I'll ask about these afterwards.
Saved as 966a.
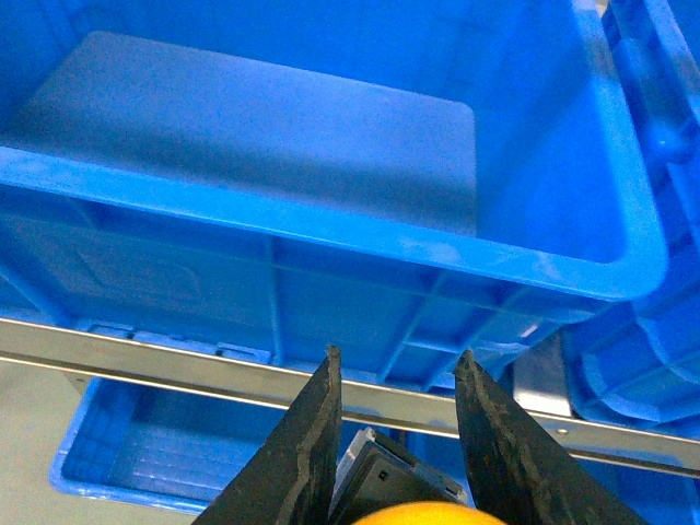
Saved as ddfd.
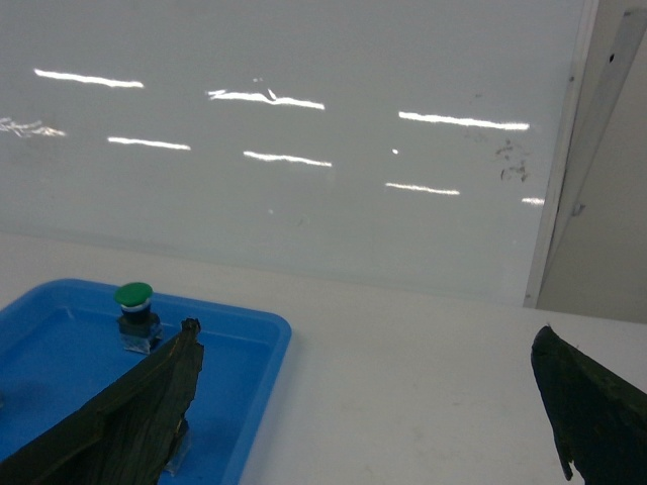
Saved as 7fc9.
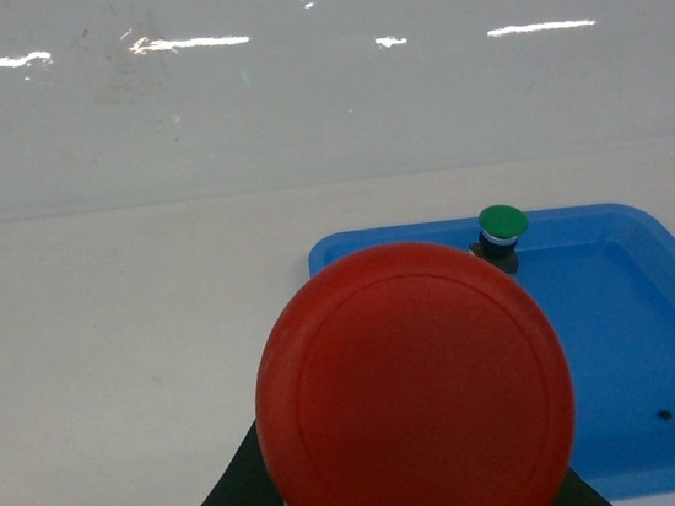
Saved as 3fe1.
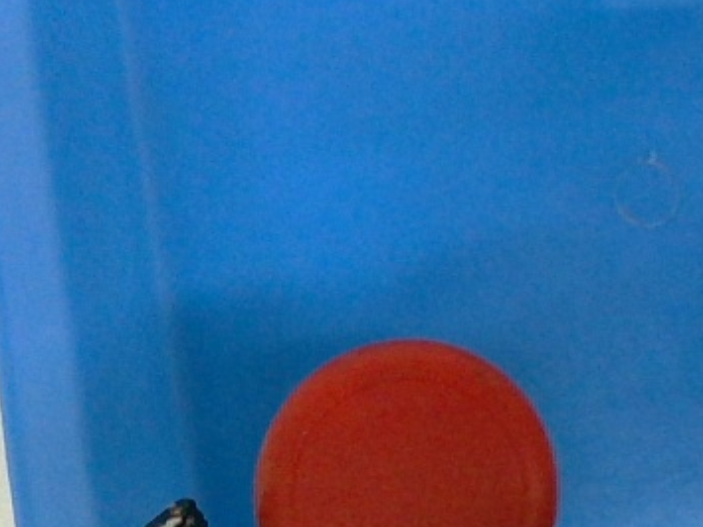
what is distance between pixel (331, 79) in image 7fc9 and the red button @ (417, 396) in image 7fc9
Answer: around 54.4 centimetres
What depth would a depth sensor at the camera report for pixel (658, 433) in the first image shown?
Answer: around 27.7 centimetres
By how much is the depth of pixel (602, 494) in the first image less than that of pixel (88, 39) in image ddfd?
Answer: 54.1 centimetres
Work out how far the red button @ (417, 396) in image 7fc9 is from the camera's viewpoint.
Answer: around 6.3 centimetres
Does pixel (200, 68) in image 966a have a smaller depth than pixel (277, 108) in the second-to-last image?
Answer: yes
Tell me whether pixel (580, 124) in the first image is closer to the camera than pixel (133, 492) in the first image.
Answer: yes
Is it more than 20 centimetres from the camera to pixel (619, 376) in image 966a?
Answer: yes
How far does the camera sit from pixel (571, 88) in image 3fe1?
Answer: around 18.7 centimetres
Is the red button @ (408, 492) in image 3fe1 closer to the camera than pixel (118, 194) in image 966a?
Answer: yes
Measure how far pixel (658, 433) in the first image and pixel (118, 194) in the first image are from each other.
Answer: around 32.6 centimetres
